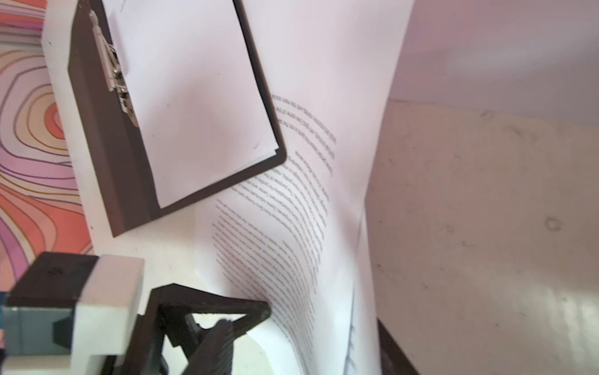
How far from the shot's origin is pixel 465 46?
10.9 cm

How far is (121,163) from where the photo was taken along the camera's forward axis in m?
0.395

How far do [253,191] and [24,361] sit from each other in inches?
5.54

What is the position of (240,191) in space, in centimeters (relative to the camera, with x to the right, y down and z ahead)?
(-4.7, 0.3, 22.9)

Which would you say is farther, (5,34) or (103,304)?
(5,34)

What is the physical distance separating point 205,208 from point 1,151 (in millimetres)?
685

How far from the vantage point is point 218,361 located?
0.079 m

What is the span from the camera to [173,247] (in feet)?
1.128

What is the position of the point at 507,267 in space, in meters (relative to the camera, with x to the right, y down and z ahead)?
(0.081, 0.029, 0.117)

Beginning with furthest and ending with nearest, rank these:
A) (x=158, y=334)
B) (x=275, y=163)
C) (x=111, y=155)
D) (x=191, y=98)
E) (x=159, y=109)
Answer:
(x=111, y=155)
(x=159, y=109)
(x=191, y=98)
(x=158, y=334)
(x=275, y=163)

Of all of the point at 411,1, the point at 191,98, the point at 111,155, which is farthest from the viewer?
the point at 111,155

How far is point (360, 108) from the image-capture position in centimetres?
14.3

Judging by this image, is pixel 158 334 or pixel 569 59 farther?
pixel 158 334

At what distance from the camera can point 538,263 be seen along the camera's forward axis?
4.32 inches

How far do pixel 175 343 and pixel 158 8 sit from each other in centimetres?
27.3

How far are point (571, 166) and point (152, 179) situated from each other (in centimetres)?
35.7

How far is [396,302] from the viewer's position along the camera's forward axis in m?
0.155

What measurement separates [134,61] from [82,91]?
236mm

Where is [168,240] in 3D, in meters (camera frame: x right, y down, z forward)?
(-0.158, 0.059, 0.350)

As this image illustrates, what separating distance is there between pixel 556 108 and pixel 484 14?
0.039 metres

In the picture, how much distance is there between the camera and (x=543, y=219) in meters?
0.106

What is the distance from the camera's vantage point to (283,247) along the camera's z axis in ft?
0.678

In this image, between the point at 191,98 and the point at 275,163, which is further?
the point at 191,98
